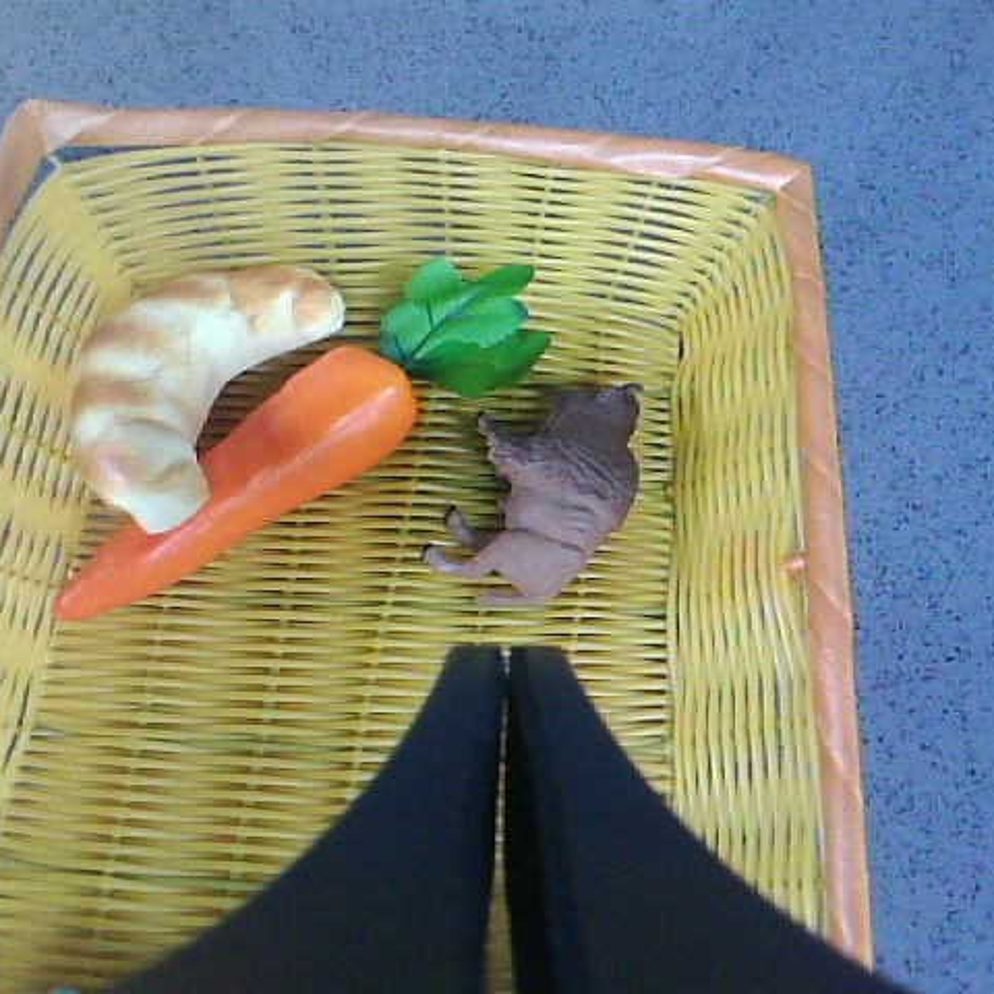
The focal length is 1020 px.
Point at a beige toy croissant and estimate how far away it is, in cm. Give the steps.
Position in the image: (160, 361)
Edges: (92, 488), (264, 267)
Size in pixels = √((264 - 92)² + (488 - 267)²) = 280 px
True size ≈ 9.9 cm
Depth = focal length · true size / size in pixels = 1020 · 9.9 / 280 = 36.1 cm
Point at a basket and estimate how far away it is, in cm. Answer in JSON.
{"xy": [77, 787], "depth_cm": 33.5}
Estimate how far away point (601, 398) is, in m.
0.369
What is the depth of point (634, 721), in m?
0.352
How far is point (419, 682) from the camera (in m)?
0.354
